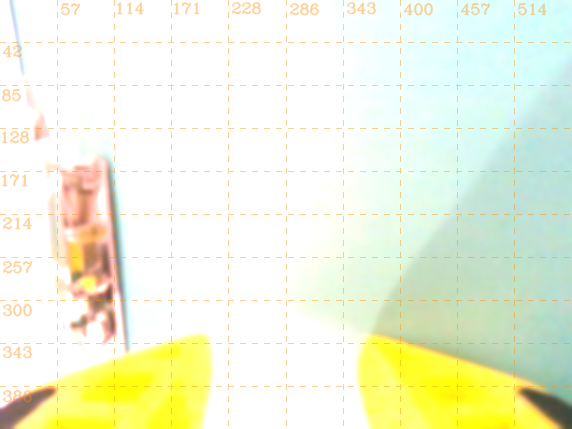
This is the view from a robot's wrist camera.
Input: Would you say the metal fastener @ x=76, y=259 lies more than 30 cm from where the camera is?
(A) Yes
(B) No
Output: B
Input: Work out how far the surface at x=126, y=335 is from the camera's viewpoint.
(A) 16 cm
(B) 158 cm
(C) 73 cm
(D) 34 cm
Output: A
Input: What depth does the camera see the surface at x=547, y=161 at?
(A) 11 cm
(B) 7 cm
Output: B
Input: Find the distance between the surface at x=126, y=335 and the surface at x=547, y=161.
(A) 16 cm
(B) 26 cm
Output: A
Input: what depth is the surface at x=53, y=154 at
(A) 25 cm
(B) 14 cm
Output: B
